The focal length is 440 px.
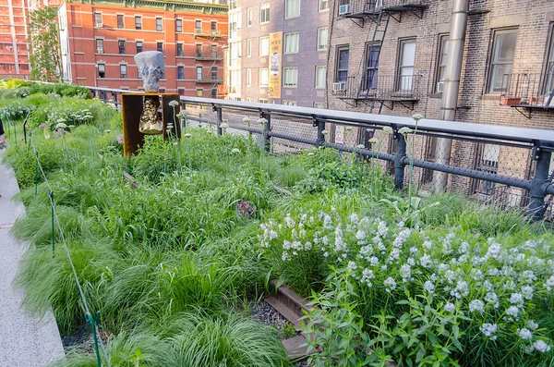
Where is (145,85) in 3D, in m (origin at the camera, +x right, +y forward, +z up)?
(-2.59, 8.73, 1.93)

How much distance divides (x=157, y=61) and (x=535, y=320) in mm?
7927

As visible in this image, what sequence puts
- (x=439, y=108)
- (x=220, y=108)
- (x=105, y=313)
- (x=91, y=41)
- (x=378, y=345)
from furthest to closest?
(x=91, y=41) > (x=439, y=108) > (x=220, y=108) > (x=105, y=313) > (x=378, y=345)

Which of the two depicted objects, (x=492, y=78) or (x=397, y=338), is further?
(x=492, y=78)

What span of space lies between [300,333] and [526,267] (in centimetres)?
141

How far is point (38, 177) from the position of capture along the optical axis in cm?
660

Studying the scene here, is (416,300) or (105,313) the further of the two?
(105,313)

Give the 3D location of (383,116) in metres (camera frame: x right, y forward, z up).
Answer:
(1.38, 5.74, 0.86)

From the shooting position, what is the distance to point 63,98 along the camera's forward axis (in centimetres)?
1594

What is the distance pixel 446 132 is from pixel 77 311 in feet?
13.2

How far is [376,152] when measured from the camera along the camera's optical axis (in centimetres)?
571

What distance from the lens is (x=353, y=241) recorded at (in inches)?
110

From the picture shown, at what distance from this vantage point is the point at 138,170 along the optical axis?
21.6 ft

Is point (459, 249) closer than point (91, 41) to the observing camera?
Yes

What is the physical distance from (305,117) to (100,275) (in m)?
4.73

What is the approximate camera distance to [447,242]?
2604mm

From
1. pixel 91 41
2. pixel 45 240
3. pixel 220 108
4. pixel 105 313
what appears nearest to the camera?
pixel 105 313

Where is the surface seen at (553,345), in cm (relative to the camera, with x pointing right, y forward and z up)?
(131, 211, -77)

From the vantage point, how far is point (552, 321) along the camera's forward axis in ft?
7.60

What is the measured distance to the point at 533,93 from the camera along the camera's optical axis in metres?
12.6

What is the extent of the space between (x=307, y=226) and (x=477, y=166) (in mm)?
11840

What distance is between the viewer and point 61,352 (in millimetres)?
2676

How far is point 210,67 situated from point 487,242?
55492 millimetres
